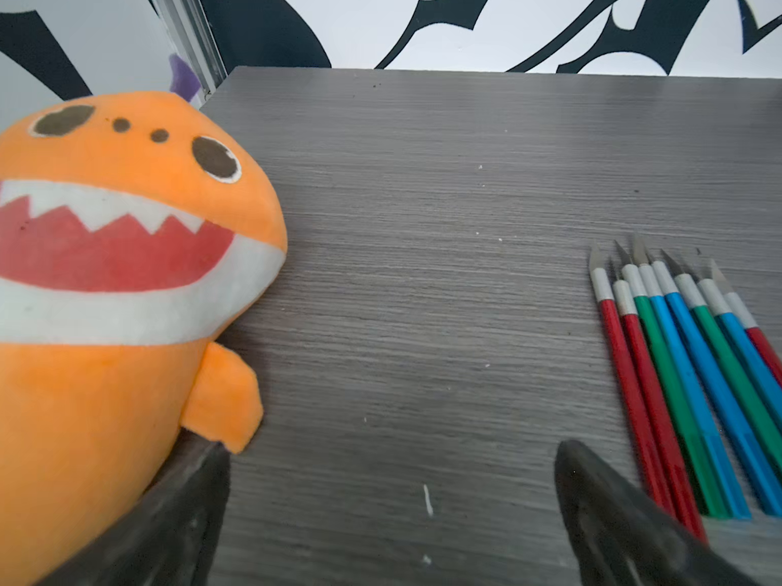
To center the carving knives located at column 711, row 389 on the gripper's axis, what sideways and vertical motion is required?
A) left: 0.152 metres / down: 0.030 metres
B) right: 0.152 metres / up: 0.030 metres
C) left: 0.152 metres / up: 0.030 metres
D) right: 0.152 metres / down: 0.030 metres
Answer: D)
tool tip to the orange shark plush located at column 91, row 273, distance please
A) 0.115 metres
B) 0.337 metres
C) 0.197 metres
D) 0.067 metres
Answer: A)
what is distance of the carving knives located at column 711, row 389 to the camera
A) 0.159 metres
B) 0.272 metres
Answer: A)
